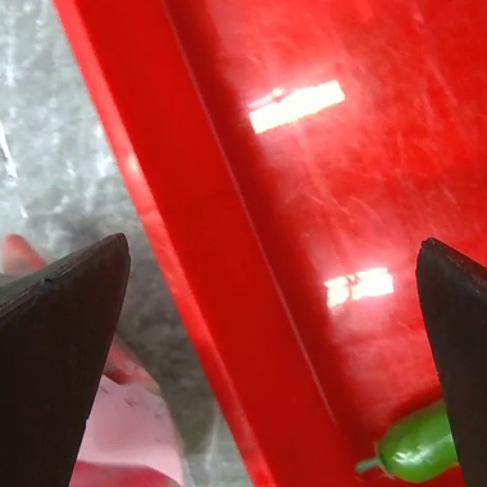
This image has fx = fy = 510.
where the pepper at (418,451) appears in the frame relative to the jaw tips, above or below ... below
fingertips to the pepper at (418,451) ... 18.2 cm
